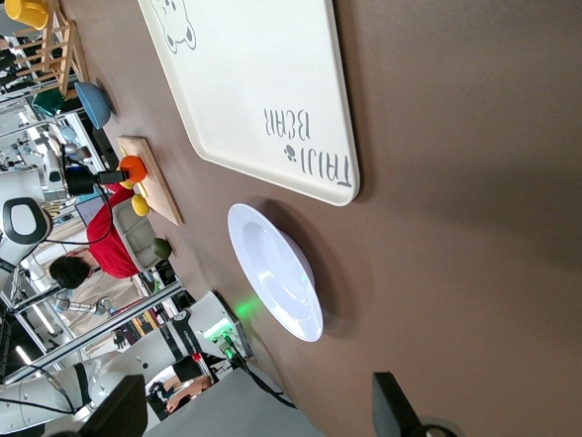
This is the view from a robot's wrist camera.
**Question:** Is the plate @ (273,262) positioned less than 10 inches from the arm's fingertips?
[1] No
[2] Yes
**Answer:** 1

